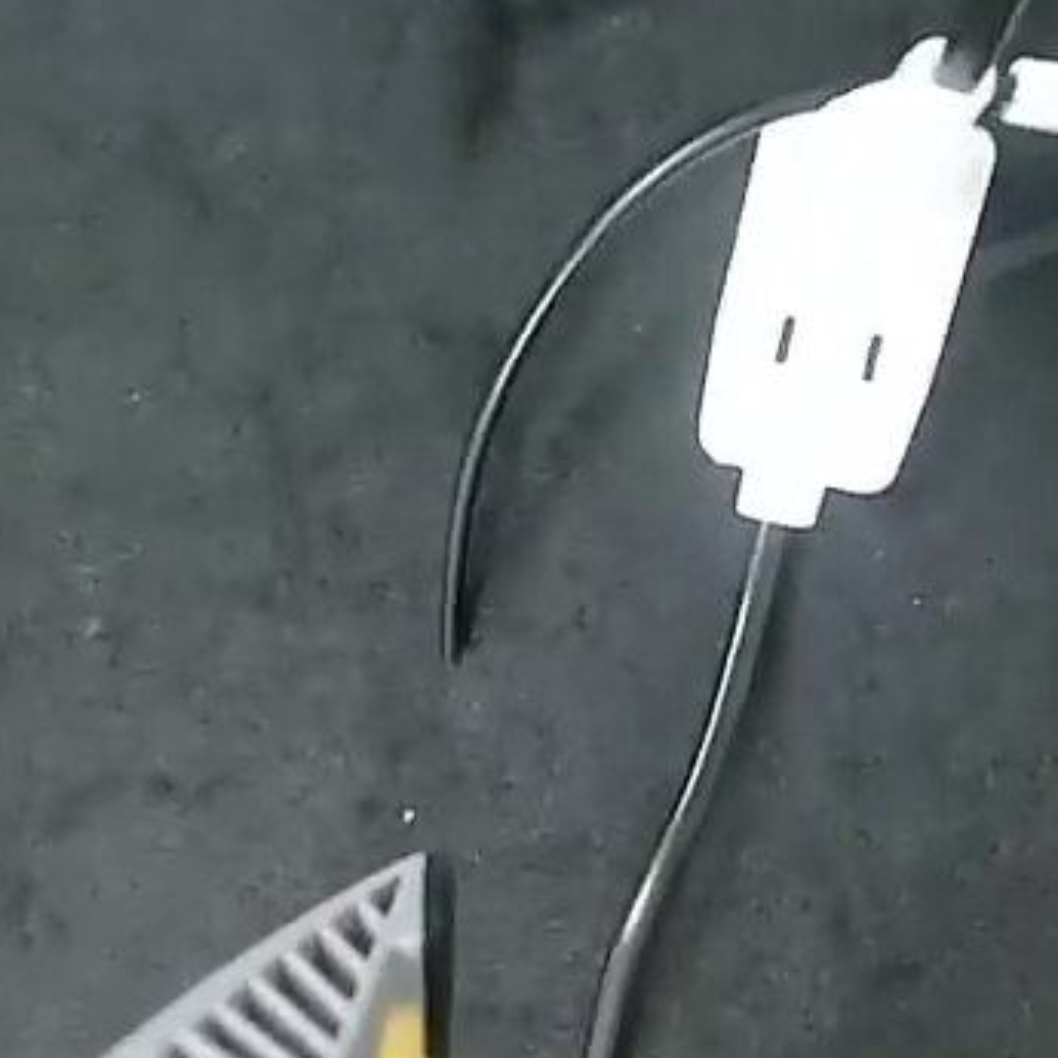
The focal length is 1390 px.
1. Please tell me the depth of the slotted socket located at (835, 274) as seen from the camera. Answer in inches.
7.3 inches
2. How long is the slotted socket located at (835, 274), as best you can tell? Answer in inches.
2.5 inches
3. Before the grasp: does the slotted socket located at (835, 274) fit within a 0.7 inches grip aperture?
no
